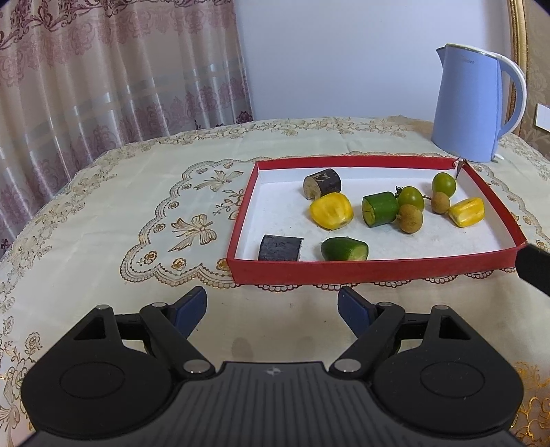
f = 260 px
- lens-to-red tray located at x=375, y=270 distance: 7.8 in.
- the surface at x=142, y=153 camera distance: 22.0 in.
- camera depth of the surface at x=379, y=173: 13.4 in.
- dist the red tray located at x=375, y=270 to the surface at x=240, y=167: 11.6 in.
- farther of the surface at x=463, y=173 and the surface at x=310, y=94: The surface at x=310, y=94.
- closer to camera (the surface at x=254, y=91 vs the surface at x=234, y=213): The surface at x=234, y=213.
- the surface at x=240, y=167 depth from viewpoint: 16.5 in.
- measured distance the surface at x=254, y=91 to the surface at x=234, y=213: 45.7 in.
